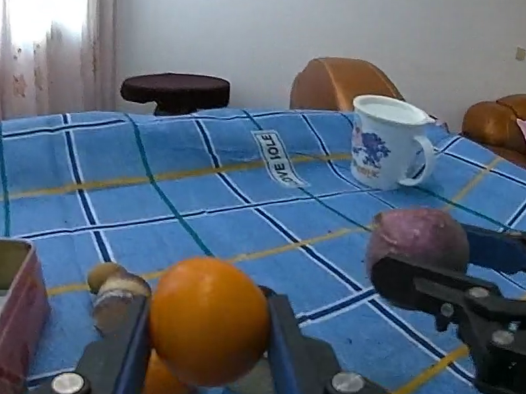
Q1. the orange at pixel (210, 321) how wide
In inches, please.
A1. 1.3

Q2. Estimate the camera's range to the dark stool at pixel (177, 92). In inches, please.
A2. 80.3

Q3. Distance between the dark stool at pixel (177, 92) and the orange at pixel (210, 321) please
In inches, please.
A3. 80.5

